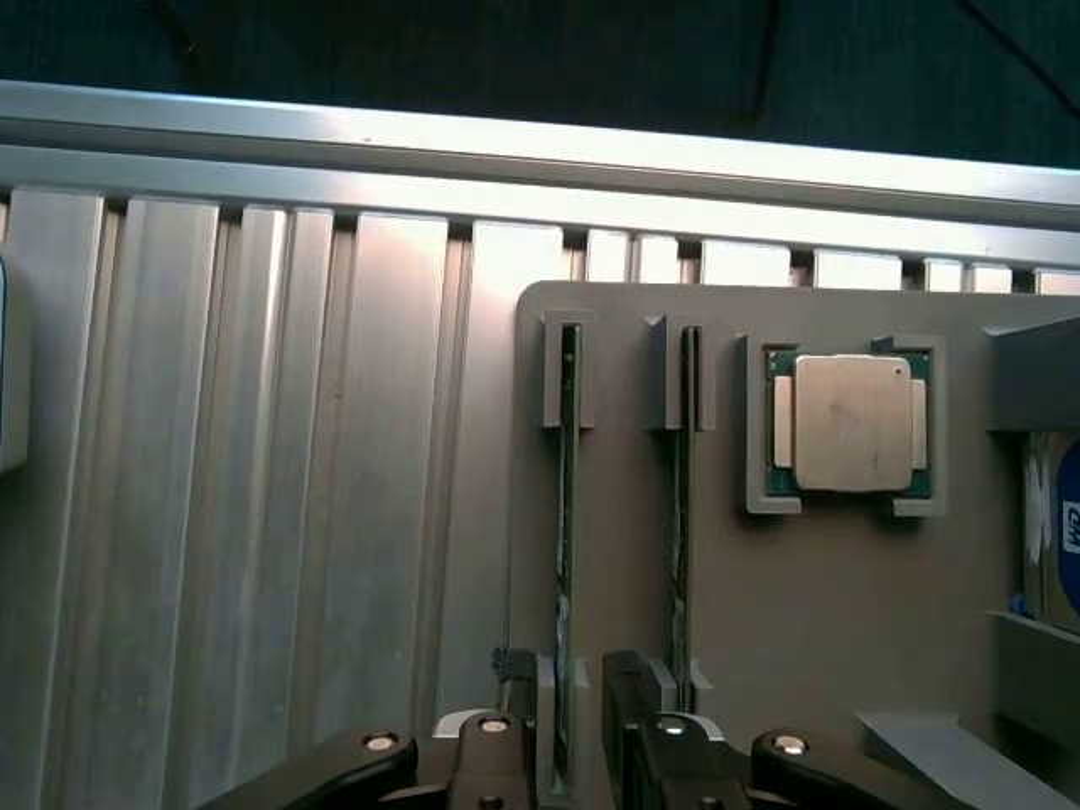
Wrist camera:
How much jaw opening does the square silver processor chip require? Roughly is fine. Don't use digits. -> four centimetres
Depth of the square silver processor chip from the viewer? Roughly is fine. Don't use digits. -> twenty-one centimetres
